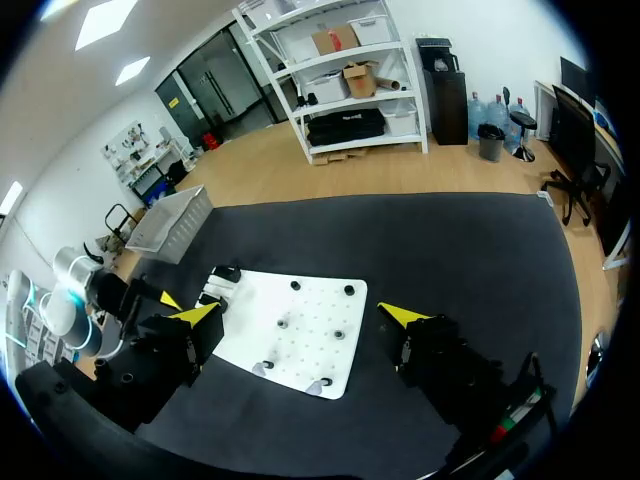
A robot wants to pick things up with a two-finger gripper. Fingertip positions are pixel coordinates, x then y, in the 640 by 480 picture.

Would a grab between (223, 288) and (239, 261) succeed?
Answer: Yes

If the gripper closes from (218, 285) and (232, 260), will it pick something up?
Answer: Yes

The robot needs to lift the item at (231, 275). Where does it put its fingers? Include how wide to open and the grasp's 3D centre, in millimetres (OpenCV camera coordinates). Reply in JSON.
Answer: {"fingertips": [[225, 286], [237, 262]], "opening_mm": 51, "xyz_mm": [-135, 74, 362]}

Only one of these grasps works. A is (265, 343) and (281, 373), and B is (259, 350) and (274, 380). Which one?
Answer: B

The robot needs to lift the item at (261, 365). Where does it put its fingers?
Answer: [[256, 358], [267, 377]]

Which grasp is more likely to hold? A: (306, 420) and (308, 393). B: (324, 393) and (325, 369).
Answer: B

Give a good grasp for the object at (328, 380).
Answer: [[323, 394], [326, 368]]

